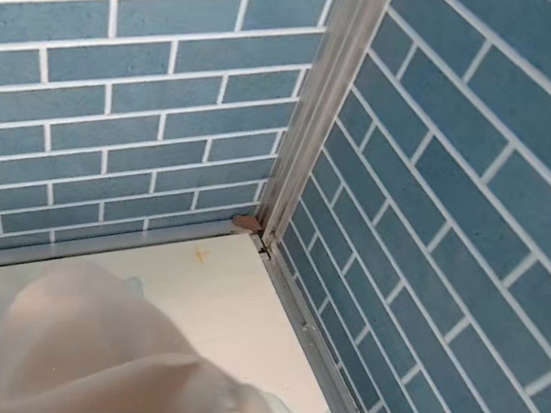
> the depth at the spot at pixel (437,250)? (Unit: centimeters)
53.6 cm
> Let me know the depth of the spot at pixel (494,92). (Unit: centimeters)
47.7 cm
> Which is nearer in depth, the spot at pixel (142,228) or the spot at pixel (224,104)?
the spot at pixel (224,104)
